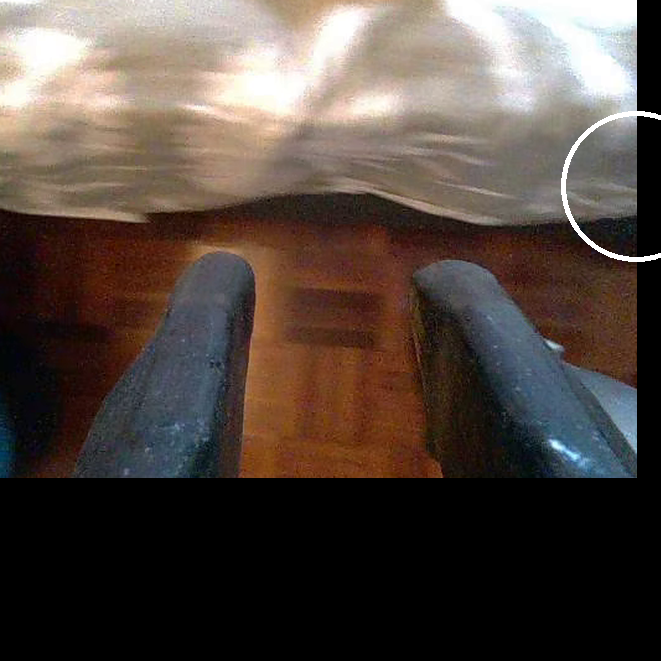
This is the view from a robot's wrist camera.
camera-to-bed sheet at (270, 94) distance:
25.7 cm
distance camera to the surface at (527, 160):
27.9 cm
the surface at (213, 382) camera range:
6.1 cm
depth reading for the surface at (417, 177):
31.3 cm
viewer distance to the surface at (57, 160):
32.0 cm
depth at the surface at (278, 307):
72.4 cm
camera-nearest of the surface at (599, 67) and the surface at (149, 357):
the surface at (149, 357)
